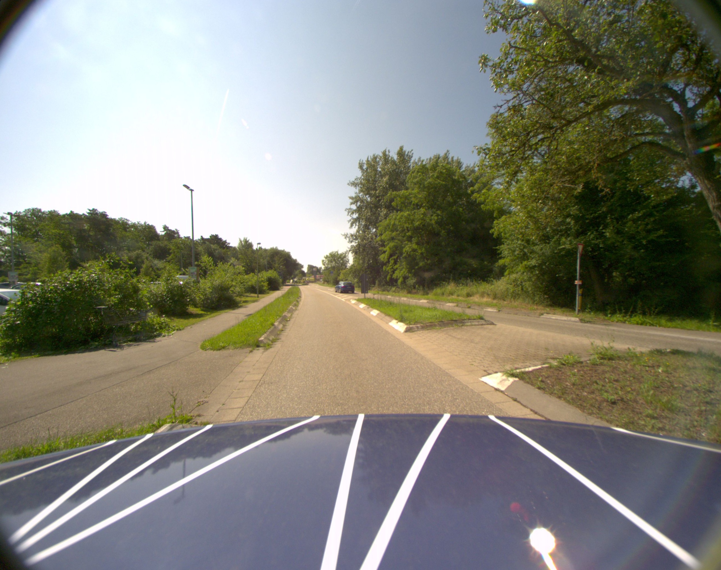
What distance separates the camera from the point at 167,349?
7.19m

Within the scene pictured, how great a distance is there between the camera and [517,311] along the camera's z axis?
12.5 metres

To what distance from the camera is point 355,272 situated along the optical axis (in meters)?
40.3

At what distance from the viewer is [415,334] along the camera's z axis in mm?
7424

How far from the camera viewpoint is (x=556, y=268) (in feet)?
45.9

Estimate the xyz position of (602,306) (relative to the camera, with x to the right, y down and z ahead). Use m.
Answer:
(11.37, 0.87, 11.99)

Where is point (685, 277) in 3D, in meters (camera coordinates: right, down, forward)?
(13.39, -0.42, 10.48)

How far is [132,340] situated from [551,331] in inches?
521

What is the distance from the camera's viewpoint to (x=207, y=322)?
12.0 meters

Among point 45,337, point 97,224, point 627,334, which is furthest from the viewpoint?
point 97,224

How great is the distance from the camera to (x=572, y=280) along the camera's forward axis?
13176 mm

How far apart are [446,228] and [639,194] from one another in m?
23.0

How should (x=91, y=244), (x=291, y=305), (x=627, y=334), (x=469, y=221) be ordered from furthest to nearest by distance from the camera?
(x=91, y=244) > (x=469, y=221) > (x=291, y=305) > (x=627, y=334)

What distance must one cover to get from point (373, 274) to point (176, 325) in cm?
2870

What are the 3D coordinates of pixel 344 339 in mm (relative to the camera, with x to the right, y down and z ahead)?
(-521, 1499, 7421)

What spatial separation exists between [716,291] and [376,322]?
12.9m

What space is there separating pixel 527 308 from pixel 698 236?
5.96m

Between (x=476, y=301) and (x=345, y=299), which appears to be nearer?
(x=476, y=301)

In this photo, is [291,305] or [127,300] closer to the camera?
[127,300]

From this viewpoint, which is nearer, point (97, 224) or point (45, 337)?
point (45, 337)

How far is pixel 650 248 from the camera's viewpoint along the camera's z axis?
9.62 meters

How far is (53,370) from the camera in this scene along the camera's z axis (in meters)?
5.47

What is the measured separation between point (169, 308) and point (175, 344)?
305 inches
